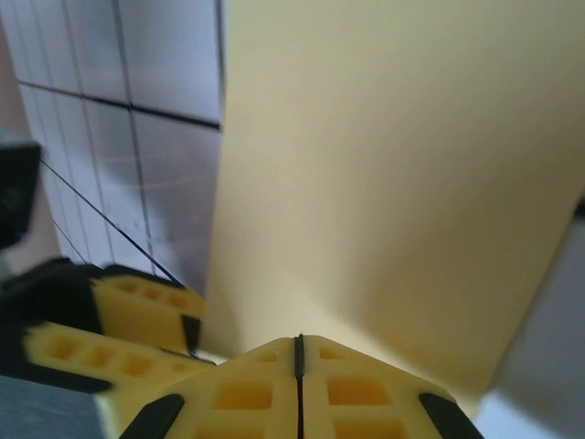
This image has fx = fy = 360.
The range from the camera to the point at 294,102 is 110 millimetres.
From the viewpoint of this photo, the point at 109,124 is 244 millimetres away.
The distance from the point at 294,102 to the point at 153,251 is 172 millimetres.
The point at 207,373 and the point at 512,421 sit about 71 millimetres from each other.
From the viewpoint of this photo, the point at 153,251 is 243 millimetres away.
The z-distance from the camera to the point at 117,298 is 151 millimetres.
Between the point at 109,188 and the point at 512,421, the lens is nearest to the point at 512,421.
